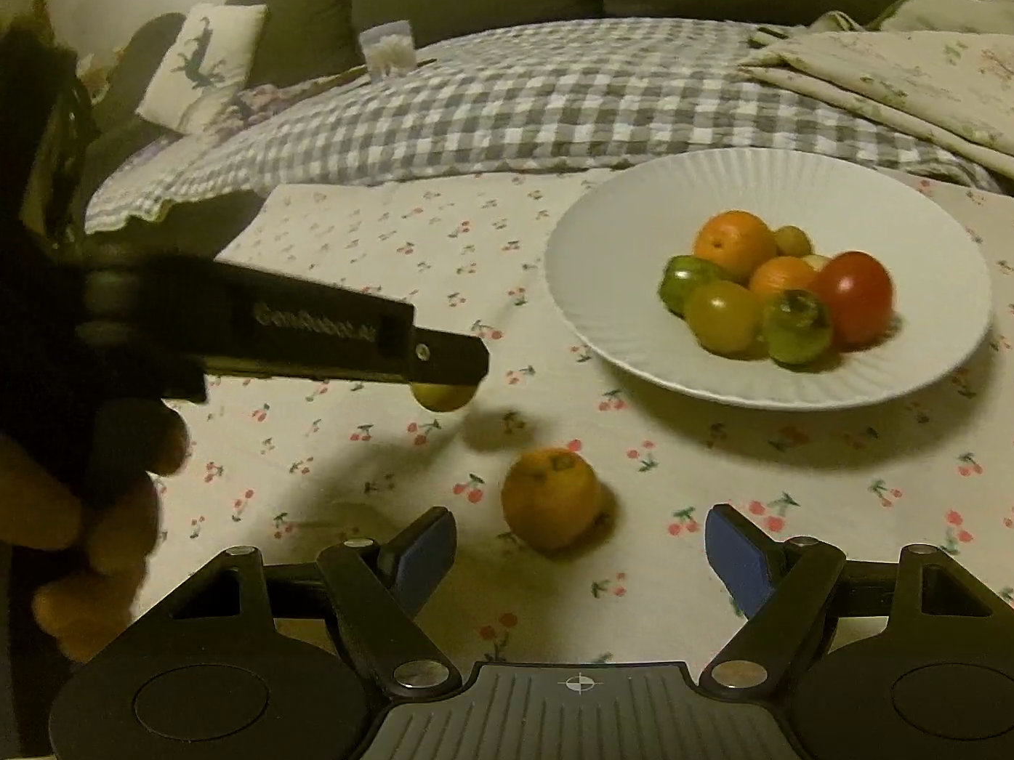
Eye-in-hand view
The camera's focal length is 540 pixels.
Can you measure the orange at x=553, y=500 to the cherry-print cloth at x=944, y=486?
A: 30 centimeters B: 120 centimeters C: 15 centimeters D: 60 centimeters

C: 15 centimeters

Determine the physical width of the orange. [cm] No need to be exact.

4 centimeters.

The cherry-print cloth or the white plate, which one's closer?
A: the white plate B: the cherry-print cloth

B: the cherry-print cloth

